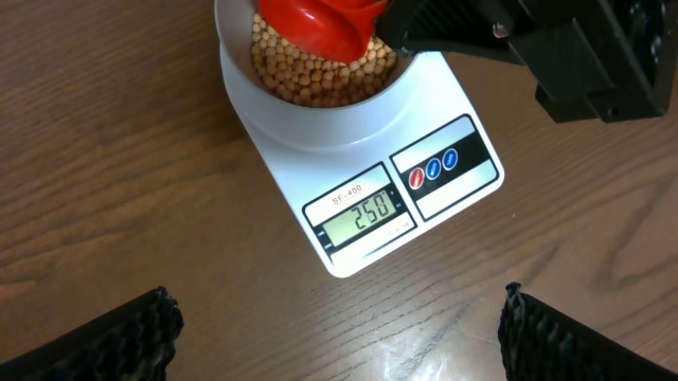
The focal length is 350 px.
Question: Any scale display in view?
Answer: yes

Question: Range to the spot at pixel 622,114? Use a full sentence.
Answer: Looking through the camera, the spot at pixel 622,114 is about 9.6 cm away.

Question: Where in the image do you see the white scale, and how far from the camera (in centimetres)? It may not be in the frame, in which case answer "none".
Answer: 360,168, 24.7 cm

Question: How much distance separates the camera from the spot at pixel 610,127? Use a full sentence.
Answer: The distance from the camera to the spot at pixel 610,127 is 27.8 cm.

